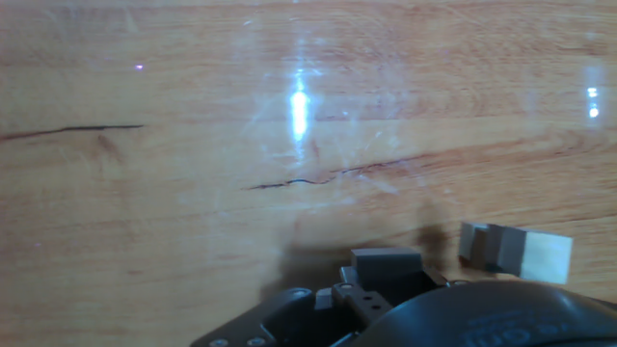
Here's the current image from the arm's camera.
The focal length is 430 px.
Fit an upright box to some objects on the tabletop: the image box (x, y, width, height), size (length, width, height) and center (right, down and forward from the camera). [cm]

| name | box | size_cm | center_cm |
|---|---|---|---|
| silver and white block | [459, 223, 114, 61] | [3.9, 3.1, 11.8] | [14.7, 5.6, 33.1] |

